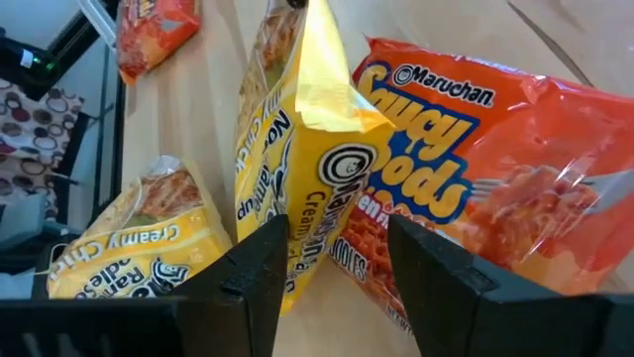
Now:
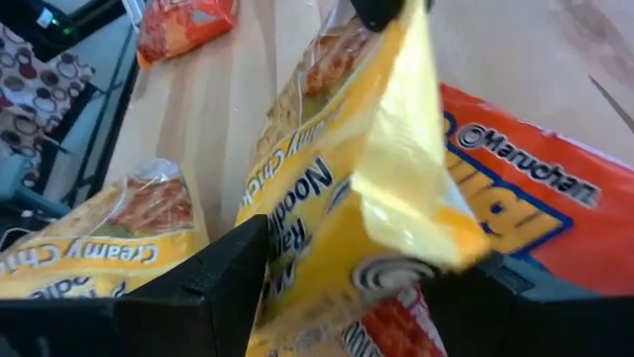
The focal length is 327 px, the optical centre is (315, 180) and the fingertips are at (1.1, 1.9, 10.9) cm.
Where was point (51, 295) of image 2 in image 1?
[105, 277]
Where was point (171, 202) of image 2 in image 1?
[181, 189]
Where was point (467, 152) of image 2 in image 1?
[401, 88]
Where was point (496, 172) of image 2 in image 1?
[425, 98]
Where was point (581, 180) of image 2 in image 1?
[483, 89]
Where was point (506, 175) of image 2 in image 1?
[432, 98]
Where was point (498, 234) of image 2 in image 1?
[430, 145]
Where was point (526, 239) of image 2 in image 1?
[449, 143]
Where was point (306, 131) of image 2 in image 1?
[273, 96]
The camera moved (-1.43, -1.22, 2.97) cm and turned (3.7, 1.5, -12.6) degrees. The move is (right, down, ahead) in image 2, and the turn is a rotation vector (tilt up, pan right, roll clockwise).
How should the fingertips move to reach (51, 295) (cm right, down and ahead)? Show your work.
Match in image 1: (105, 277)
Lens distortion: small
Corrected for the turn = (105, 277) rotated by (-3.7, -1.5, 12.6) degrees = (70, 251)
Shift in y = 251 - 295 = -44 px
Pixels from centre = 251 - 180 = 71 px
Depth = (focal length * move down - pixels from centre * move ahead) / shift = (327 * (-1.22) - 71 * 2.97) / (-44) = (-398.94 - 210.87) / (-44) = -609.81 / (-44) = 13.9 cm
Right of the camera: about -11.4 cm
Down from the camera: about 4.9 cm
Offset = (right, down, depth) - fingertips = (-11.4, 4.9, 13.9) - (1.1, 1.9, 10.9) = (-12.5, 3.0, 3.0) cm
Between the fingers? no
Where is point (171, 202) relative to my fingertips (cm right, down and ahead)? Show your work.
Match in image 1: (181, 189)
Lens distortion: small
Corrected for the turn = (181, 189) rotated by (-3.7, -1.5, 12.6) degrees = (170, 179)
Shift in y = 179 - 202 = -23 px
Pixels from centre = 179 - 180 = -1 px
Depth = (focal length * move down - pixels from centre * move ahead) / shift = (327 * (-1.22) - (-1) * 2.97) / (-23) = (-398.94 - (-2.97)) / (-23) = -395.97 / (-23) = 17.2 cm
Right of the camera = (x - centre x) * depth / focal length = (171 - 315) * 17.2 / 327 = -7.6 cm
Down from the camera = (y - centre y) * depth / focal length = (202 - 180) * 17.2 / 327 = 1.2 cm
Offset = (right, down, depth) - fingertips = (-7.6, 1.2, 17.2) - (1.1, 1.9, 10.9) = (-8.7, -0.7, 6.3) cm
Between the fingers? no
